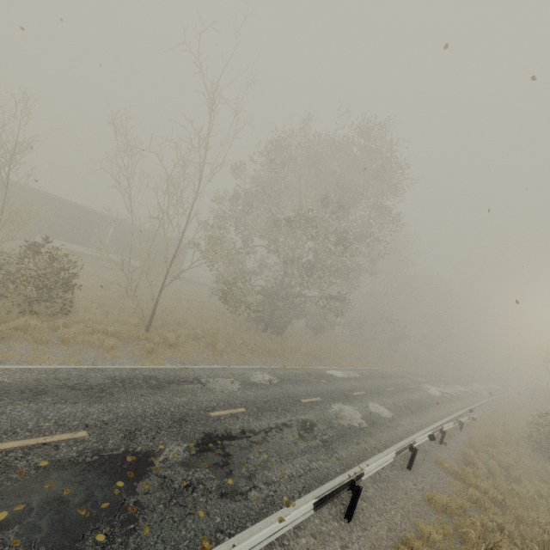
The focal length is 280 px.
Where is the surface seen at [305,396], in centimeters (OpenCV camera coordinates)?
(148, 591, 1336)

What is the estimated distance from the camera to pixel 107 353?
11109 mm

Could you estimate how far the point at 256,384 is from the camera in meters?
12.8

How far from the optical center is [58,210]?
25656 millimetres

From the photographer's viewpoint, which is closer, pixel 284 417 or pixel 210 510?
pixel 210 510

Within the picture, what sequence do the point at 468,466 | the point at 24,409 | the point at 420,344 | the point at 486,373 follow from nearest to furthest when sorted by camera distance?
the point at 24,409
the point at 468,466
the point at 420,344
the point at 486,373

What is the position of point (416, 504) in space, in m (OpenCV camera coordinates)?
(4.46, 7.26, 8.68)

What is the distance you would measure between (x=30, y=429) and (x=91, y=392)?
2020 millimetres

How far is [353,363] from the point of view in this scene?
25.9m

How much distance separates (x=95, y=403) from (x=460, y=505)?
1187cm

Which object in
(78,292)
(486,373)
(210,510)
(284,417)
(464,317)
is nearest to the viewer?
(210,510)

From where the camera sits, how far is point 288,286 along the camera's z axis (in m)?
23.9

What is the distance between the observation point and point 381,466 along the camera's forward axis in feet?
29.2

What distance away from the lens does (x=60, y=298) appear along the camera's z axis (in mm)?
13508

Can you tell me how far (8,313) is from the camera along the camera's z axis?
1110 centimetres

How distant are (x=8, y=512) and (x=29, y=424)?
88.5 inches

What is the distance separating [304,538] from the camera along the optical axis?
6.12m

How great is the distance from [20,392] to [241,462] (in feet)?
19.8

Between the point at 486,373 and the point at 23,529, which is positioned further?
the point at 486,373

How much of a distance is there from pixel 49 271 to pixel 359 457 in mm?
14983

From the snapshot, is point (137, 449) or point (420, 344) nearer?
point (137, 449)
